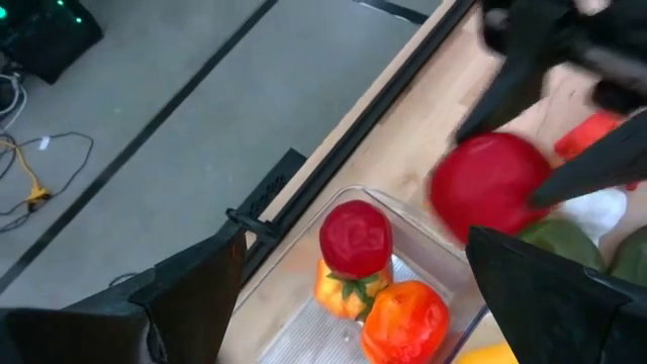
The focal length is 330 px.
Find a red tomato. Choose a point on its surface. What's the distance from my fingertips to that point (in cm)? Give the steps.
Where the fingertips would meet: pixel (357, 242), depth ≈ 11.0 cm
Red tomato: pixel (356, 237), depth ≈ 27.3 cm
Ahead = object depth − fingertip depth = 27.3 − 11.0 = 16.3 cm
Right of the fingertips ≈ 1.4 cm
Down from the fingertips ≈ 2.4 cm
Total distance = √(ahead² + right² + down²) = √(16.3² + 1.4² + 2.4²) = 16.5 cm
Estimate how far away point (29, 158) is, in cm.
175.0
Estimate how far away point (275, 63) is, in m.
1.660
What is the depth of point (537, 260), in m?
0.077
